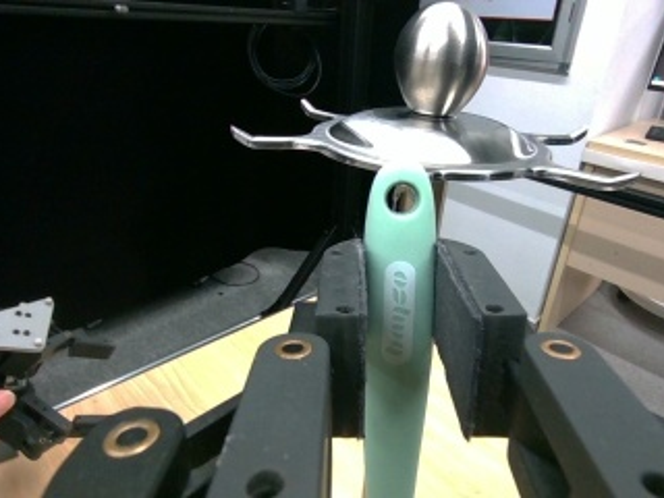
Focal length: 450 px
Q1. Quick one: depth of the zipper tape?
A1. No zipper tape visible.

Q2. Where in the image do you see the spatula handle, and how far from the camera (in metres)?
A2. column 399, row 312, 0.10 metres

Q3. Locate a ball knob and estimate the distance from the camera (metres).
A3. column 443, row 54, 0.14 metres

